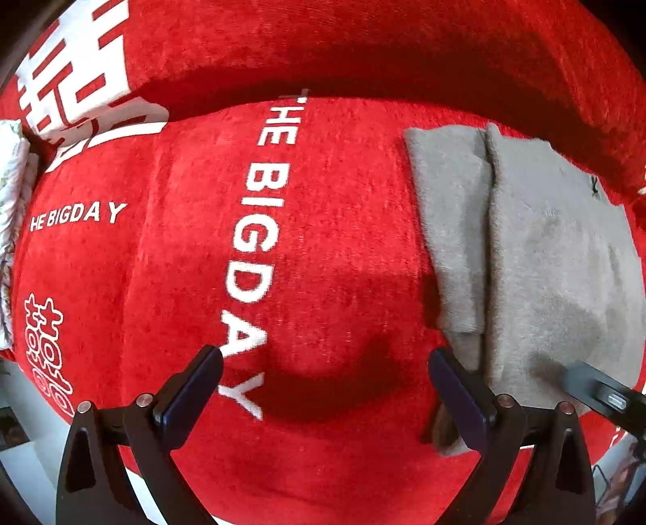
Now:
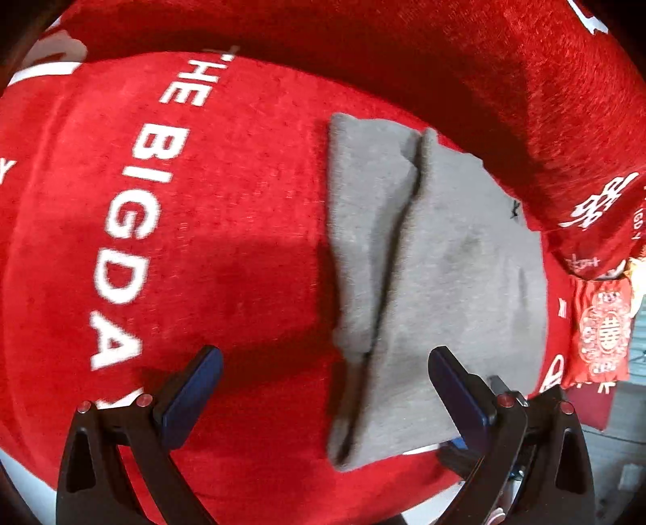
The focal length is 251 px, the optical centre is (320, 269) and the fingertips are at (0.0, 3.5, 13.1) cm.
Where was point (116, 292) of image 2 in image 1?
[245, 294]
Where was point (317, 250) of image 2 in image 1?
[416, 247]
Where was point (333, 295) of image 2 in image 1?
[434, 285]
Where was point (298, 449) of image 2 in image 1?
[405, 433]
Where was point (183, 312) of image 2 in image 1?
[305, 306]
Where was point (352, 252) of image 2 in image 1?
[444, 245]
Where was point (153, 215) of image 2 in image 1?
[273, 232]
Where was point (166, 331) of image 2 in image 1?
[290, 322]
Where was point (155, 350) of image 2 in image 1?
[280, 338]
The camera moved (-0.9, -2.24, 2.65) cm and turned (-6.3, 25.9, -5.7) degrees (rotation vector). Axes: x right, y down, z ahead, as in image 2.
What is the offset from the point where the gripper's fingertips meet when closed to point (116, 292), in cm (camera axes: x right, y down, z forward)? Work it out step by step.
Match in image 1: (245, 294)
Lens distortion: too large to triangulate
Depth by eye ~ 11.1 cm
Right of the camera ~ -12.0 cm
Down from the camera ~ 1.3 cm
Offset = (right, down, depth) - fingertips = (-12.0, 1.3, 11.1) - (0.0, 3.5, 13.1) = (-12.0, -2.2, -2.0) cm
Would closing now pinch that exact spot? no
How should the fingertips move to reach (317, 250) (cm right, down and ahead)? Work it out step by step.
Match in image 1: (416, 247)
Lens distortion: small
Corrected for the turn = (416, 247) rotated by (6.3, -25.9, 5.7) degrees = (302, 224)
Shift in y = 224 - 250 = -26 px
Pixels from centre = 224 - 269 = -45 px
Depth = (focal length * move down - pixels from centre * move ahead) / shift = (251 * (-2.24) - (-45) * 2.65) / (-26) = (-562.24 - (-119.25)) / (-26) = -442.99 / (-26) = 17.0 cm
Right of the camera = (x - centre x) * depth / focal length = (317 - 320) * 17.0 / 251 = -0.2 cm
Down from the camera = (y - centre y) * depth / focal length = (250 - 269) * 17.0 / 251 = -1.3 cm
Offset = (right, down, depth) - fingertips = (-0.2, -1.3, 17.0) - (0.0, 3.5, 13.1) = (-0.2, -4.8, 3.9) cm
Would closing now pinch that exact spot? no
